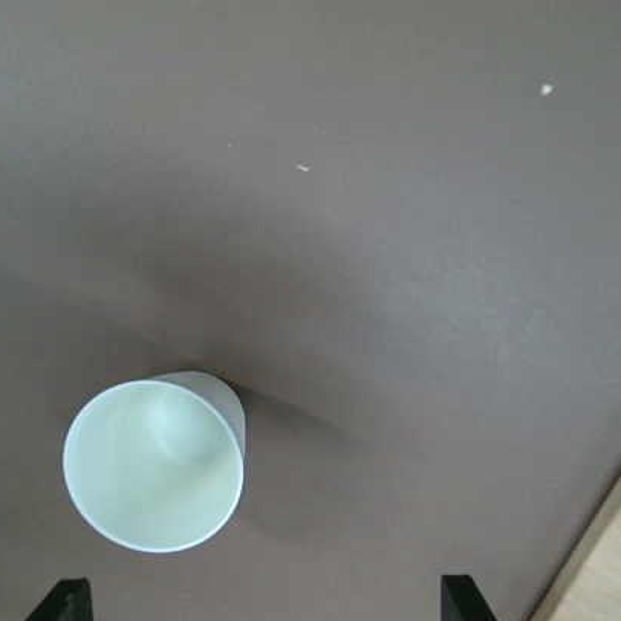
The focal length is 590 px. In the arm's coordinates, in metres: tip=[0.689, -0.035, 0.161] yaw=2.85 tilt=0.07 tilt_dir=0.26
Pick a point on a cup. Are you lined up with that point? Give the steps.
Cup: pixel (153, 450)
Spot straight below the gripper: (299, 433)
Gap right in the image ≈ -0.079 m
Gap up in the image ≈ -0.008 m
Image right, in the arm's axes = (cos(yaw), sin(yaw)) = (cos(2.85), sin(2.85)) = (-0.958, 0.287)
Image up, in the arm's axes = (-sin(yaw), cos(yaw)) = (-0.287, -0.958)
Move = gap right · image right + gap up · image up = -0.079 · (-0.958, 0.287) + (-0.008) · (-0.287, -0.958) = (0.078, -0.015) m
Target = tip + move = (0.689, -0.035) + (0.078, -0.015) = (0.767, -0.050) m
Distance to move = √(0.078² + (-0.015)²) = 0.079 m
Lined up (within 0.02 m)? 0.079 ≥ 0.02, so no
